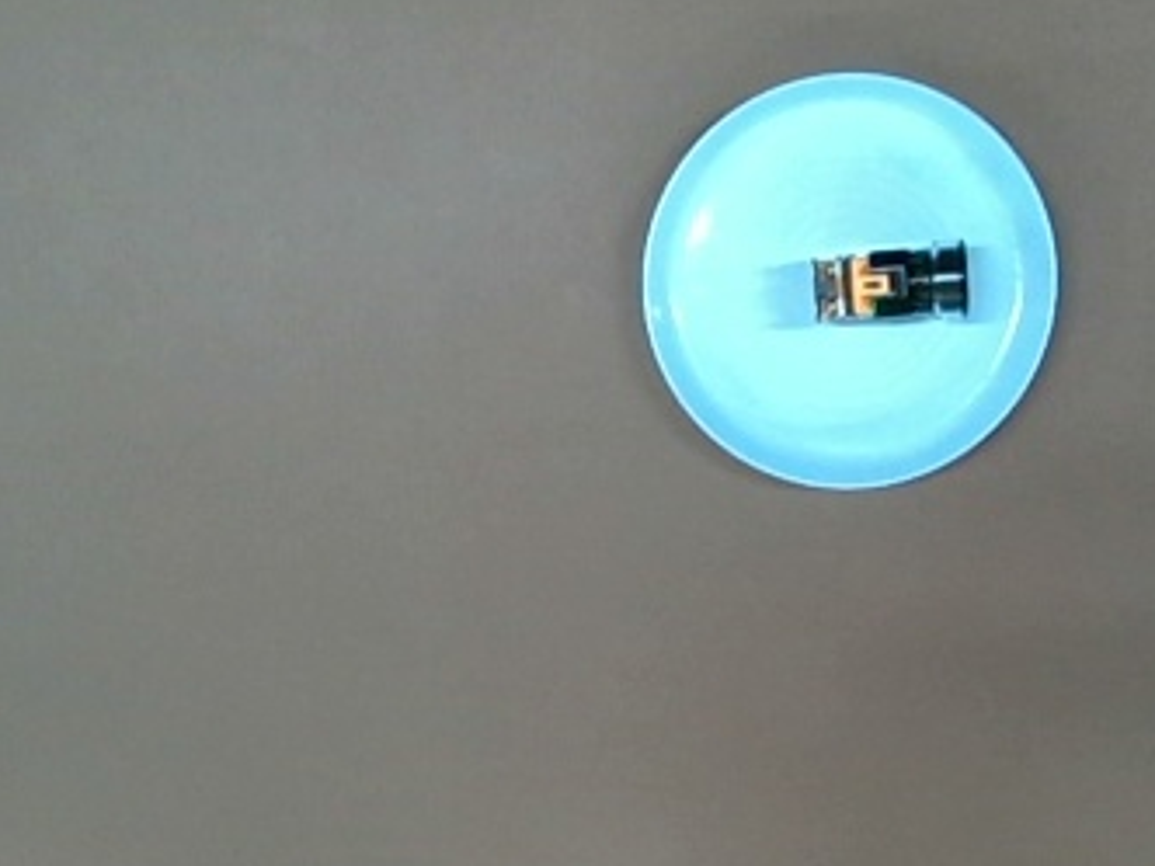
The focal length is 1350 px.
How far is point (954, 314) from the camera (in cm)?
59.2
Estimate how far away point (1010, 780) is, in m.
0.650
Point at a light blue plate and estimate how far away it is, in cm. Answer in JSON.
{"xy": [833, 165], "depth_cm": 60.6}
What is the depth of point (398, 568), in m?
0.651
